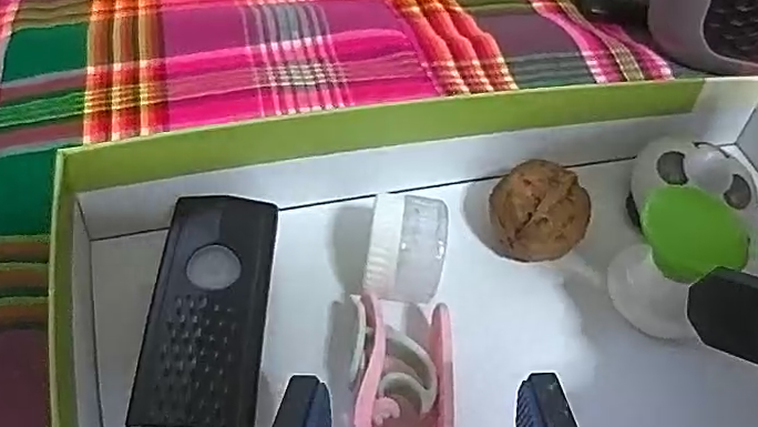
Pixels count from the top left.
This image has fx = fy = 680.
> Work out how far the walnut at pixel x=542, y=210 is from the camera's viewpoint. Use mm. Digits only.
183
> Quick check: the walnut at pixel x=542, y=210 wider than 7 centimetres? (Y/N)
N
